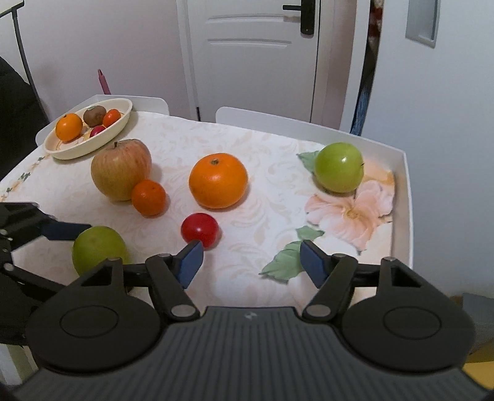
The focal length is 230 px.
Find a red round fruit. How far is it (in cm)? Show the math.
Location: (199, 226)
Opposite edges: (182, 223), (219, 235)
Size in the image = √((219 − 182)² + (235 − 223)²) = 39 px
True size ≈ 3.3 cm
Depth = focal length × true size ÷ size in the image = 230 × 3.3 ÷ 39 = 19.5 cm
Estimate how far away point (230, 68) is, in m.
1.162
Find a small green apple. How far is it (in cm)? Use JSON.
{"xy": [338, 166], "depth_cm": 21.1}
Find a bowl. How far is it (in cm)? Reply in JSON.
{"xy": [83, 145], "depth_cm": 28.2}
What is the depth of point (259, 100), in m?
1.226
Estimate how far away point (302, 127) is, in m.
0.282
